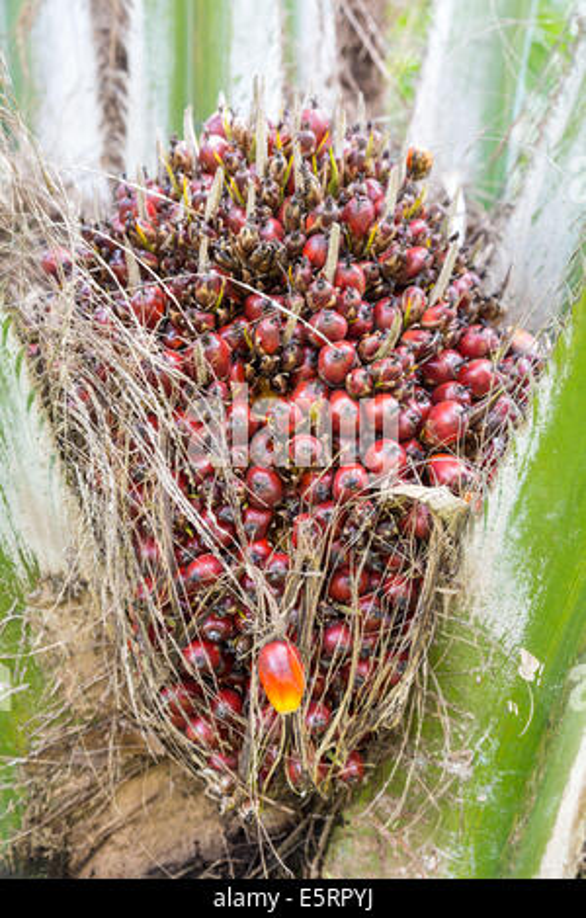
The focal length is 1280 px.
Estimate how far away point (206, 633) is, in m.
0.743
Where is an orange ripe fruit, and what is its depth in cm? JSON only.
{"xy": [282, 674], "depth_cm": 70.0}
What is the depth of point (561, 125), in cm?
91.5
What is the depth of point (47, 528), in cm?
76.9
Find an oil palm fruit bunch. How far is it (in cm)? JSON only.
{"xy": [276, 434], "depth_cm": 73.6}
